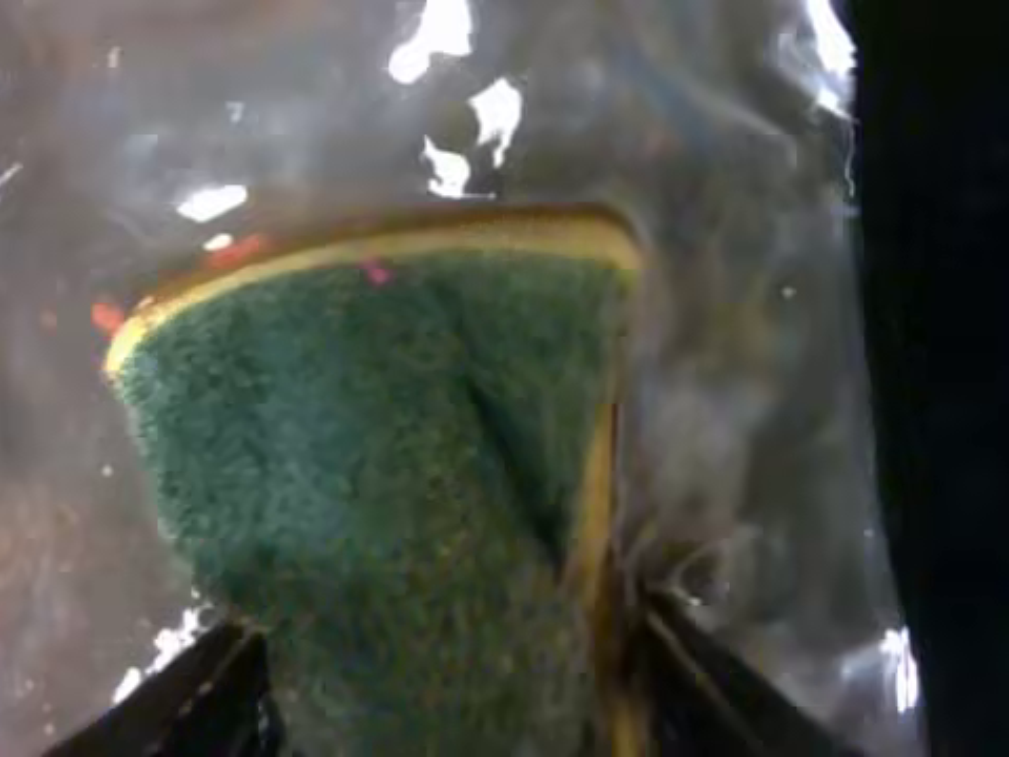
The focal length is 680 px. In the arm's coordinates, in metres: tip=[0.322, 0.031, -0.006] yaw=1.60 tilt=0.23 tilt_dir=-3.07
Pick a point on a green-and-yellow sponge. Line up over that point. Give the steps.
Green-and-yellow sponge: pixel (396, 463)
Spot straight below the gripper: (452, 626)
Gap right in the picture ≈ -0.006 m
Gap up in the picture ≈ 0.027 m
Picture right, in the arm's axes = (cos(yaw), sin(yaw)) = (cos(1.60), sin(1.60)) = (-0.029, 1.000)
Picture up, in the arm's axes = (-sin(yaw), cos(yaw)) = (-1.000, -0.029)
Move = gap right × picture right + gap up × picture up = -0.006 × (-0.029, 1.000) + 0.027 × (-1.000, -0.029) = (-0.027, -0.007) m
New position = tip + move = (0.322, 0.031) + (-0.027, -0.007) = (0.295, 0.024) m
Length of the move = √((-0.027)² + (-0.007)²) = 0.028 m
Lined up already (within 0.02 m)? 0.028 ≥ 0.02, so no
